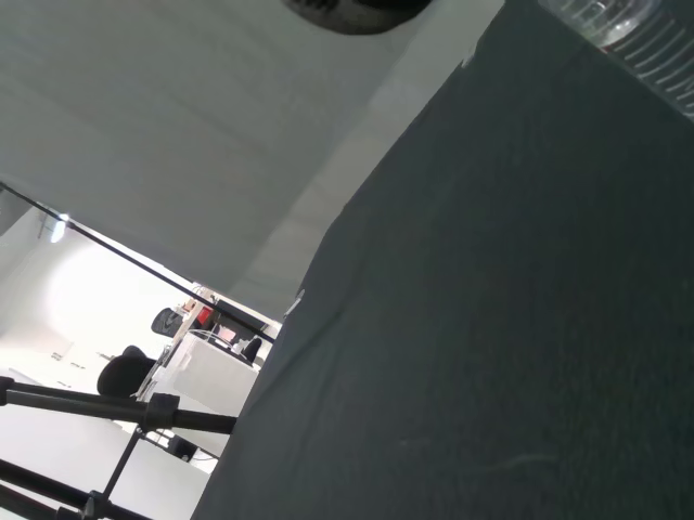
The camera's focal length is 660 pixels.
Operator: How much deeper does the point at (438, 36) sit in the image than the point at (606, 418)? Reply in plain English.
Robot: In this image, the point at (438, 36) is behind the point at (606, 418) by roughly 127 cm.
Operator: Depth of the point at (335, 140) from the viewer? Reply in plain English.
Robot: The depth of the point at (335, 140) is 171 cm.
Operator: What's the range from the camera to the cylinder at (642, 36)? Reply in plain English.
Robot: Judging by eye, the cylinder at (642, 36) is 13 cm from the camera.
